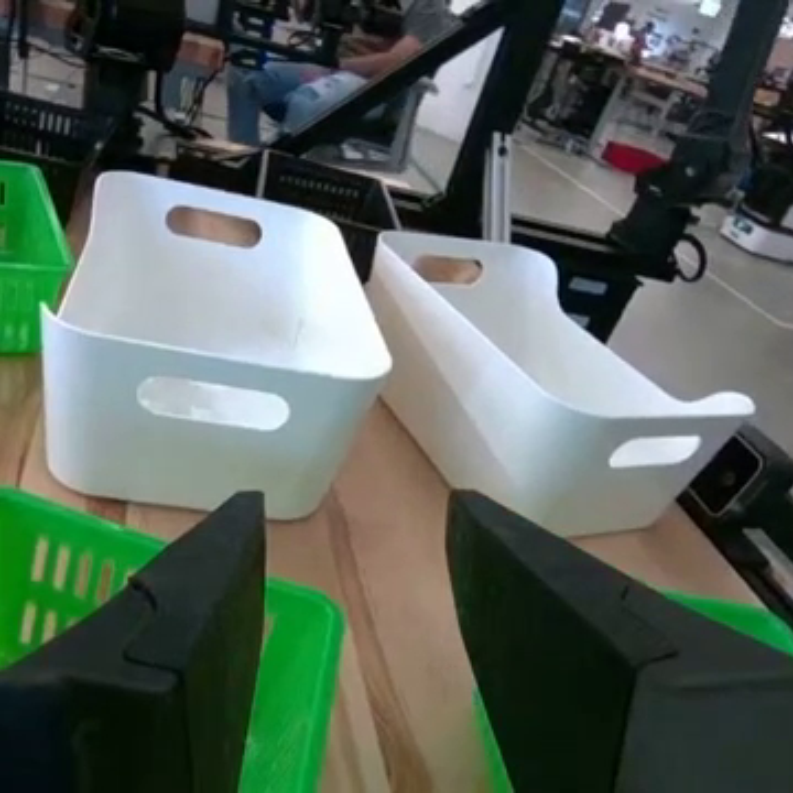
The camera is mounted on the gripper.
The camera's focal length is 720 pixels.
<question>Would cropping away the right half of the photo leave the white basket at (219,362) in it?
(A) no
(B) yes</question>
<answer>(B)</answer>
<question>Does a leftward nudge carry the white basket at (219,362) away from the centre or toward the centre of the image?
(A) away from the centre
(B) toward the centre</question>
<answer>(A)</answer>
